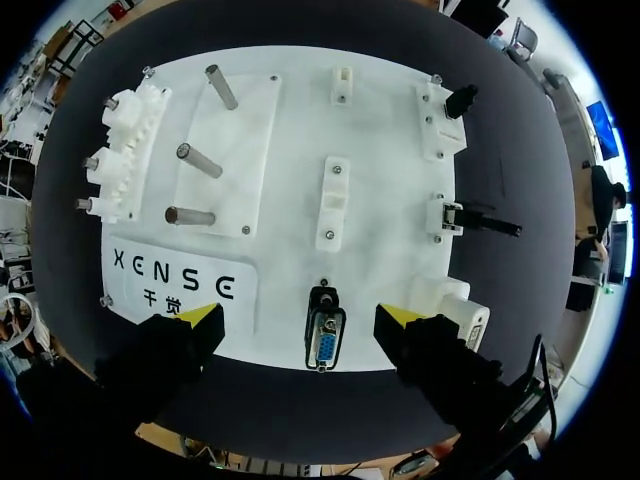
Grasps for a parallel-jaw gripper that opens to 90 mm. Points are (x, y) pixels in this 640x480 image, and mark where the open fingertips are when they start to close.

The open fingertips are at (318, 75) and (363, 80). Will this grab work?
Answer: Yes

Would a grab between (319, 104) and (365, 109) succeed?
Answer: No

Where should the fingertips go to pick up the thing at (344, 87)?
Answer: [[317, 83], [365, 87]]

